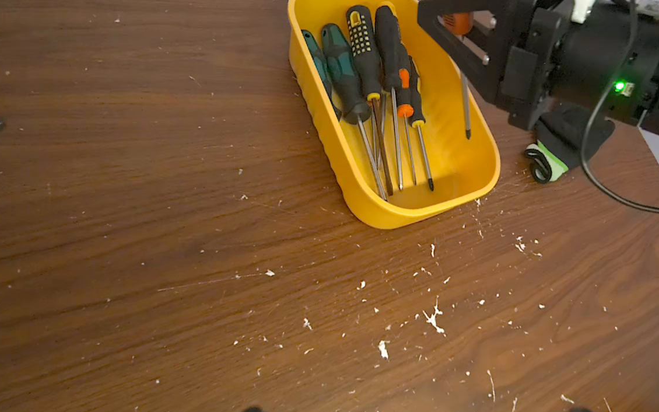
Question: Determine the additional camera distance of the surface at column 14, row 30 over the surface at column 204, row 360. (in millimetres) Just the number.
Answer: 56

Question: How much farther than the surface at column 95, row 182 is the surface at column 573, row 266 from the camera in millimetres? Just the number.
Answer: 96

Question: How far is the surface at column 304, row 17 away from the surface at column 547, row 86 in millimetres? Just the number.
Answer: 275

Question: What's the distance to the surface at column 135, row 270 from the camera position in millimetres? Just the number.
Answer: 323

